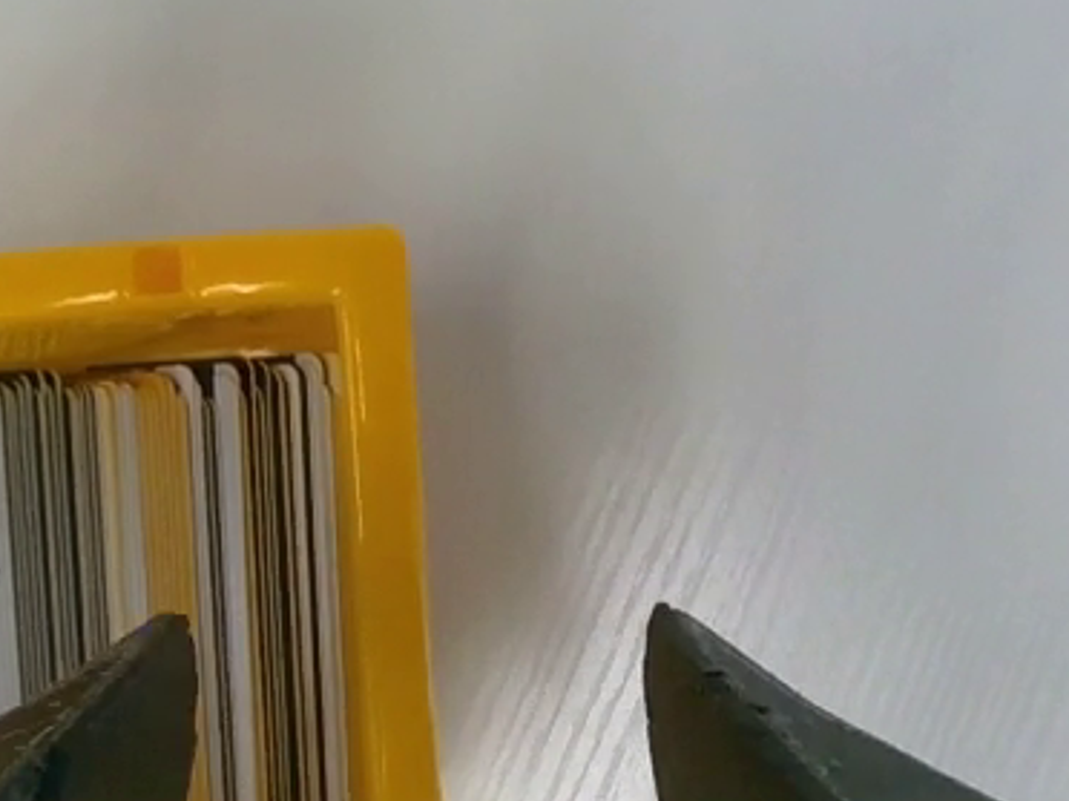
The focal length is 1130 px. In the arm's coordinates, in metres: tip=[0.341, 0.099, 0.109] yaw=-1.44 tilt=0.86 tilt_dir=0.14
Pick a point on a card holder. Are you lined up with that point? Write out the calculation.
Card holder: at (1, 460)
Spot straight below the gripper: (426, 617)
Error right in the image ~ -0.078 m
Error up in the image ~ 0.023 m
Image right, in the arm's axes = (cos(yaw), sin(yaw)) = (cos(-1.44), sin(-1.44)) = (0.130, -0.991)
Image up, in the arm's axes = (-sin(yaw), cos(yaw)) = (0.991, 0.130)
Move = error right * image right + error up * image up = -0.078 * (0.130, -0.991) + 0.023 * (0.991, 0.130) = (0.013, 0.080) m
New position = tip + move = (0.341, 0.099) + (0.013, 0.080) = (0.354, 0.179) m
Length of the move = sqrt(0.013**2 + 0.080**2) = 0.081 m
Lined up (within 0.02 m)? 0.081 >= 0.02, so no
